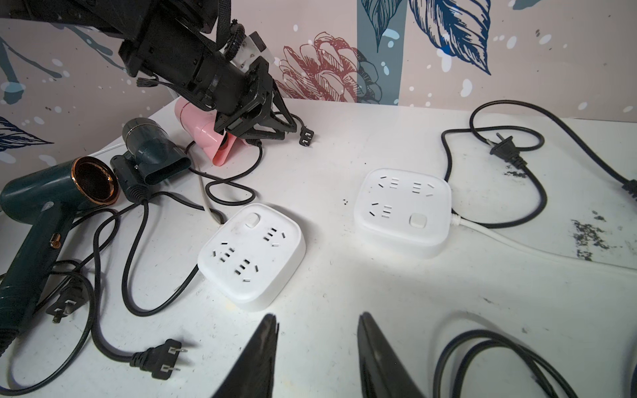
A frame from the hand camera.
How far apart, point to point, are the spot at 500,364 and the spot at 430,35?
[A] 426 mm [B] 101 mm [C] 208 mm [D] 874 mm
[A] 426 mm
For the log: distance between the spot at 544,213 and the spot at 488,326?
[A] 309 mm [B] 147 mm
[B] 147 mm
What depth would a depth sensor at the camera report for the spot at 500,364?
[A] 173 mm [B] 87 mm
[A] 173 mm
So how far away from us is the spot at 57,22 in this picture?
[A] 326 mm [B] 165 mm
[B] 165 mm
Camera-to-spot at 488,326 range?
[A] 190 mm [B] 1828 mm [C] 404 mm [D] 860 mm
[A] 190 mm
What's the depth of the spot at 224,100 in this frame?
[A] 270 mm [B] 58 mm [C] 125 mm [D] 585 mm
[A] 270 mm
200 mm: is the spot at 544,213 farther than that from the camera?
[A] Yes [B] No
[A] Yes
